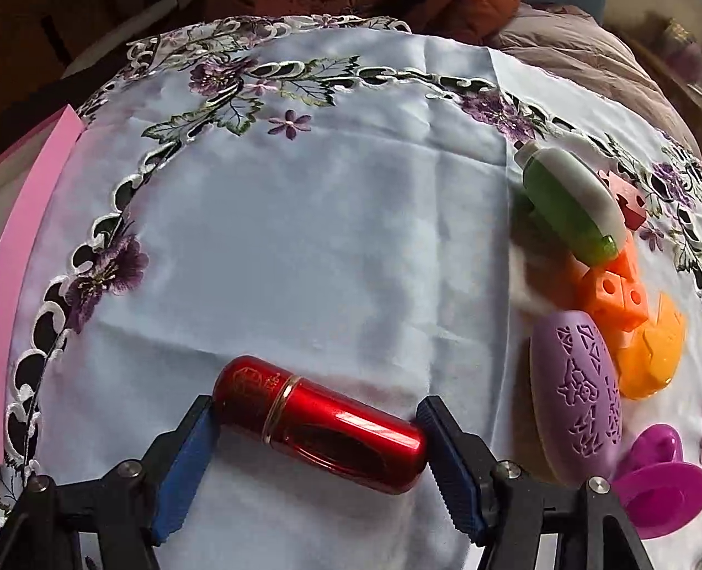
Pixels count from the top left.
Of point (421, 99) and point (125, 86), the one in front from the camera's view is point (421, 99).
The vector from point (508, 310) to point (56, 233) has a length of 0.266 meters.
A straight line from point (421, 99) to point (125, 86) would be 0.295 meters long.
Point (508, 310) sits 0.139 meters from the camera.
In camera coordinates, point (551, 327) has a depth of 0.118 meters.
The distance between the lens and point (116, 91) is 0.247 meters.
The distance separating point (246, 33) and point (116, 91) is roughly 0.150 meters.
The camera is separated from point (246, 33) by 0.274 meters.
